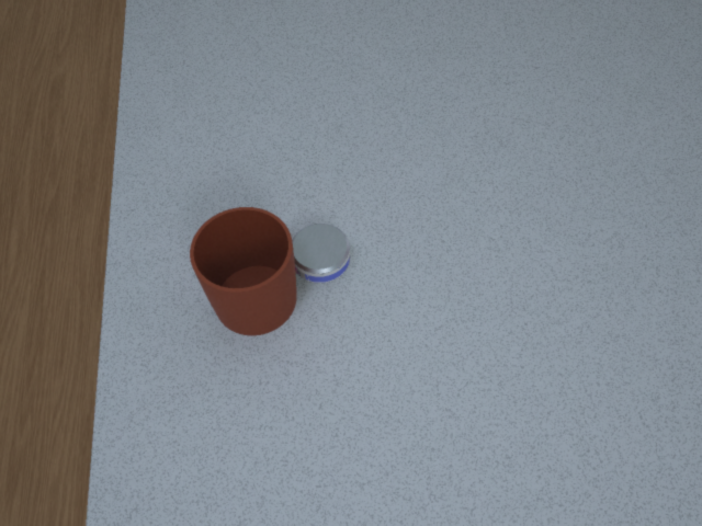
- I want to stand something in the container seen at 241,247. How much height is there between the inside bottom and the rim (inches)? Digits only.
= 5.0
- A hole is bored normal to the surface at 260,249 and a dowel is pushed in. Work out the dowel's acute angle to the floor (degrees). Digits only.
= 3
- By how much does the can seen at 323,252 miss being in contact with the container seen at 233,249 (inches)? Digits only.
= 0.3
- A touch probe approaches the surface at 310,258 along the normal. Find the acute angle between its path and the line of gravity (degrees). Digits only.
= 0
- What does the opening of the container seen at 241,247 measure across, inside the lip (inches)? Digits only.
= 4.6
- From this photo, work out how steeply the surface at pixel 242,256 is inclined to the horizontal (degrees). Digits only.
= 86
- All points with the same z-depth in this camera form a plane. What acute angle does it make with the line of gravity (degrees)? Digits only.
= 57
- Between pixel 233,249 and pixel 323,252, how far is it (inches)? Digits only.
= 4.9
